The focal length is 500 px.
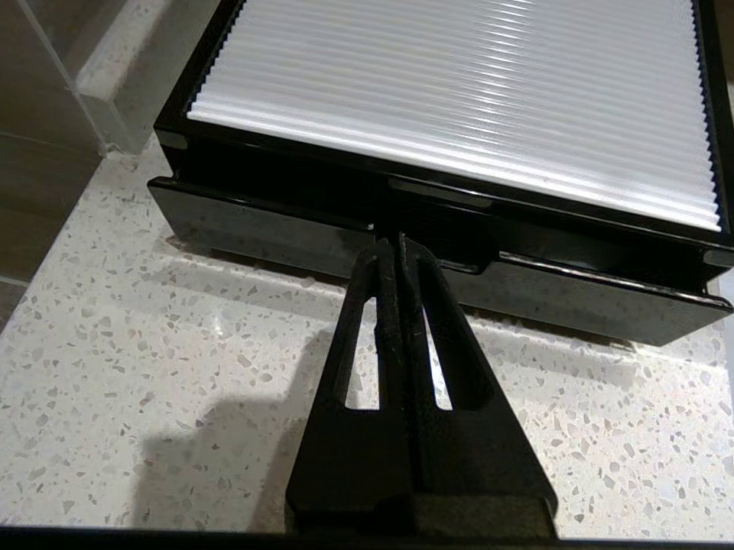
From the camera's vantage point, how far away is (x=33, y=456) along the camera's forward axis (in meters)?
0.18

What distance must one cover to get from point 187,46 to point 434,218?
17.9cm

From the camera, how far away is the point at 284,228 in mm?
184

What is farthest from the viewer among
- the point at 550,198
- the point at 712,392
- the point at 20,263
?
the point at 20,263

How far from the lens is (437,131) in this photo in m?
0.18

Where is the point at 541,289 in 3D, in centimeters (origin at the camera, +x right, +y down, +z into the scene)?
(6.6, 0.6, 19.0)

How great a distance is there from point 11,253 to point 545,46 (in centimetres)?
44.1

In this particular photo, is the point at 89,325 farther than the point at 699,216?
Yes

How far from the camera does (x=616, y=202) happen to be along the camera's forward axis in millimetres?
177

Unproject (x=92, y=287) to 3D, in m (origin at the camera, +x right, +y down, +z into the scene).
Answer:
(-0.121, 0.006, 0.215)

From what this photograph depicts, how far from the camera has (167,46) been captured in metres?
0.25

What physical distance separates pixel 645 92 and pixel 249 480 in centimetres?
22.1

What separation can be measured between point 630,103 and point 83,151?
0.836 ft

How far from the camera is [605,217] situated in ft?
0.56

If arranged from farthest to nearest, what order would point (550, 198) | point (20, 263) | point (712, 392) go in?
point (20, 263) > point (712, 392) > point (550, 198)

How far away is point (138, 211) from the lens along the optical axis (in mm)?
234

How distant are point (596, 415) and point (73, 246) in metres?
0.24

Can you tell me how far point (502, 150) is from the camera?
182mm

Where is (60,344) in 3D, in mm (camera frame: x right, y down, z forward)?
(-129, 29, 202)

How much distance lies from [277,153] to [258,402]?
0.10 metres

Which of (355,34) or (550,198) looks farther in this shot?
(355,34)

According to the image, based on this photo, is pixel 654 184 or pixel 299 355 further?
pixel 299 355

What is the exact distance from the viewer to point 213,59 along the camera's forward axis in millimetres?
193
